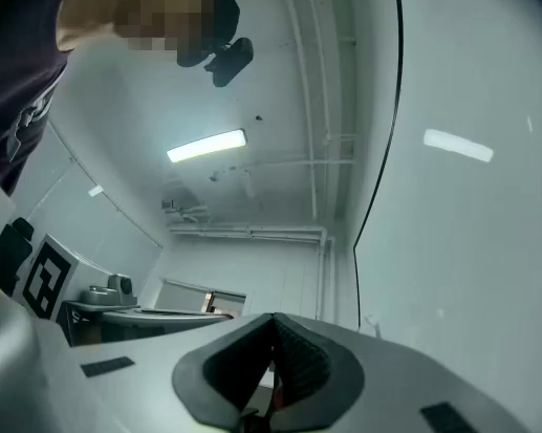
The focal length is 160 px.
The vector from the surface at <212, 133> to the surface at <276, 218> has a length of 6.3 feet.
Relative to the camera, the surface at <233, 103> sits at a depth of 6.6 feet.
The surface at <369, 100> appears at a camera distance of 3.8 feet.
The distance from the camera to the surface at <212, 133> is 7.8 feet.
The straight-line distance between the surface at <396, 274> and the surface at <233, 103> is 8.4 feet.
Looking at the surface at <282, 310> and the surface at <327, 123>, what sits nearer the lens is the surface at <327, 123>.
